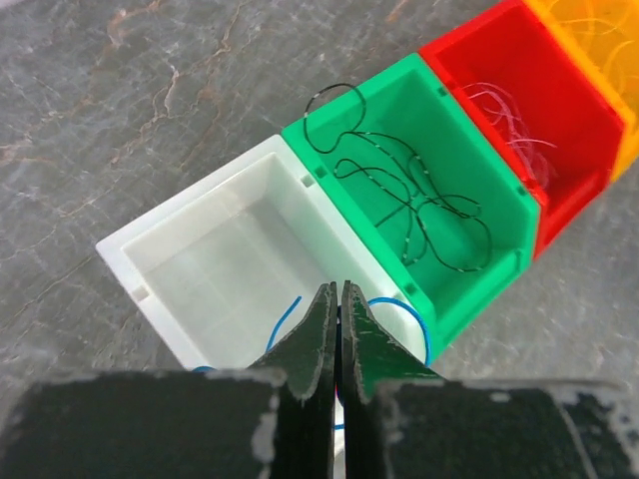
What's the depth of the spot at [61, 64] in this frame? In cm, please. The camera is 33.0 centimetres from the spot at [61, 64].
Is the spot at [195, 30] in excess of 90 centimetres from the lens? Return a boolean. false
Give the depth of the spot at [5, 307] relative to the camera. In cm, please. 28.5 centimetres or so.
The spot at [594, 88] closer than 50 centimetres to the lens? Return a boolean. true
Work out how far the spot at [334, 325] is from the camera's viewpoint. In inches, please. It's about 4.1 inches away.
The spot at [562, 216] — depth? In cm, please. About 34.0 centimetres from the camera.
